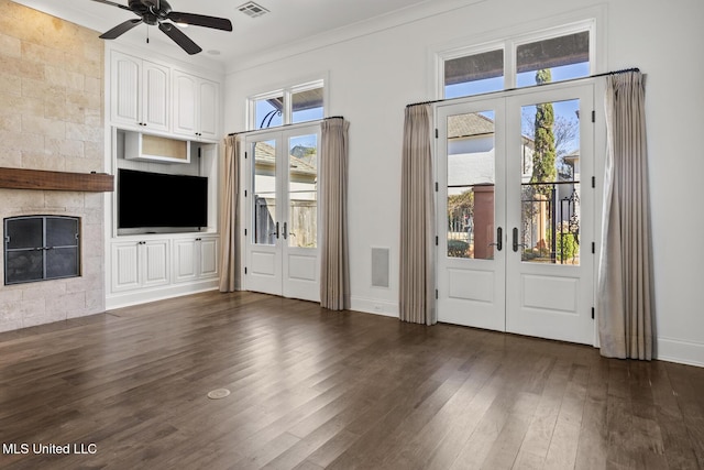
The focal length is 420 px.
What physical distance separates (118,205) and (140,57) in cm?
207

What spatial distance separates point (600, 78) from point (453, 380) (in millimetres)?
3115

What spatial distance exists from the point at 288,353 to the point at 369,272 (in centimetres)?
196

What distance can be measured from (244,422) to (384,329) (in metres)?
2.35

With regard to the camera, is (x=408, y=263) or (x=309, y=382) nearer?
(x=309, y=382)

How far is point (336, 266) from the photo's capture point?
5.58 metres

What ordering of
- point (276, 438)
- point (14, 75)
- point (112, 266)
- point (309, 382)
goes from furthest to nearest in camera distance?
1. point (112, 266)
2. point (14, 75)
3. point (309, 382)
4. point (276, 438)

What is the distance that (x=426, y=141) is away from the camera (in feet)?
16.0

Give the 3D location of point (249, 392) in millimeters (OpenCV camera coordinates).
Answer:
(-726, 1110, 2957)

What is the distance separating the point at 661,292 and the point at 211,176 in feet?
20.4

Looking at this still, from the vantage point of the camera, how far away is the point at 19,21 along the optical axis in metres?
4.66

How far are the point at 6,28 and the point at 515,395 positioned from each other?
6189mm

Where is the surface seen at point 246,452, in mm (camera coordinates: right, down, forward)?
(-551, 1143, 2197)

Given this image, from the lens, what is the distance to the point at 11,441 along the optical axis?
2.30 meters

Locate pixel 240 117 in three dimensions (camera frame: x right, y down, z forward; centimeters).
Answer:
(-182, -192, 683)

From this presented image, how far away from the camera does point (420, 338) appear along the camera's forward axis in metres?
4.31

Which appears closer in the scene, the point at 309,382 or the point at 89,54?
the point at 309,382

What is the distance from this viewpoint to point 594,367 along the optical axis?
3.49 meters

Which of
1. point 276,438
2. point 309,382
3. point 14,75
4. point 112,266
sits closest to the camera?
point 276,438

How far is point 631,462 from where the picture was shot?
212cm

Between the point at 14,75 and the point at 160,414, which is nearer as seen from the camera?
the point at 160,414

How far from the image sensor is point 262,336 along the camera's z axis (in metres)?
4.34

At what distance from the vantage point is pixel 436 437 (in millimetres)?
2355
